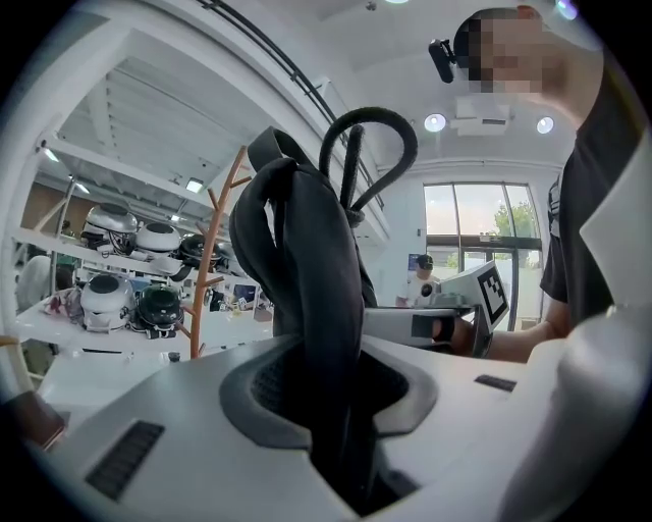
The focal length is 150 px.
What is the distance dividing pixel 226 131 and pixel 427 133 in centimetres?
463.8

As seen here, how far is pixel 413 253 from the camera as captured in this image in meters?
3.886

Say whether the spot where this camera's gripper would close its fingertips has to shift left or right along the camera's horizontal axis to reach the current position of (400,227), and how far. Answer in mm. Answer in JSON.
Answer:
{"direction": "right", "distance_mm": 2088}

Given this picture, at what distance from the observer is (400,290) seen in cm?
383.0

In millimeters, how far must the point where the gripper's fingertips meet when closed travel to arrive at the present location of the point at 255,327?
1470

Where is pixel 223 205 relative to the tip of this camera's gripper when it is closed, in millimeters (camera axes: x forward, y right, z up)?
(411, -417, 269)

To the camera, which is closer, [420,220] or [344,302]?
[344,302]

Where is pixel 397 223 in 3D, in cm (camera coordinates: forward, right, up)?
(417.2, 202.9, 105.4)

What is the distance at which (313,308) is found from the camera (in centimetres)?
8.0

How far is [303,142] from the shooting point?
1.285 m

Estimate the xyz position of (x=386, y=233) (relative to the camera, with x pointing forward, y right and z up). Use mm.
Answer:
(4085, 1634, 727)

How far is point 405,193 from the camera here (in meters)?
4.221

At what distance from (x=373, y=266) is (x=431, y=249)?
5.684ft

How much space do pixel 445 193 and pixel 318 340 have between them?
18.384ft

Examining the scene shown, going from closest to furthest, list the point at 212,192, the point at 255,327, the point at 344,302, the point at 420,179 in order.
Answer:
the point at 344,302
the point at 212,192
the point at 255,327
the point at 420,179

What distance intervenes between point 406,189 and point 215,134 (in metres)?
4.858

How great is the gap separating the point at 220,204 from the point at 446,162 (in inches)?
210.28

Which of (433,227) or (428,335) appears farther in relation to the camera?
(433,227)

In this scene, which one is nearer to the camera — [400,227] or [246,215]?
[246,215]

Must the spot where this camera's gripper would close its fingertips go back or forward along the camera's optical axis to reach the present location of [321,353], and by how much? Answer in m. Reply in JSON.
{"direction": "back", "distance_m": 0.031}

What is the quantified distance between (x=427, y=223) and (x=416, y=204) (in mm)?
661

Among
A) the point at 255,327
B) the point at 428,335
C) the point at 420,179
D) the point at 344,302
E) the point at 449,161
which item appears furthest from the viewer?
the point at 420,179

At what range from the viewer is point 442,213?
12.465 ft

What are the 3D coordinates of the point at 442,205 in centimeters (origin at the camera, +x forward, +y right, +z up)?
(381.9, 341.4, 162.9)

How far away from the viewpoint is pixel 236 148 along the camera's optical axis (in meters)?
1.568

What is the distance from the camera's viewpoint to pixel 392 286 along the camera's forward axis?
393.2 centimetres

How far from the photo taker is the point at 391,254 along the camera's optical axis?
4113 millimetres
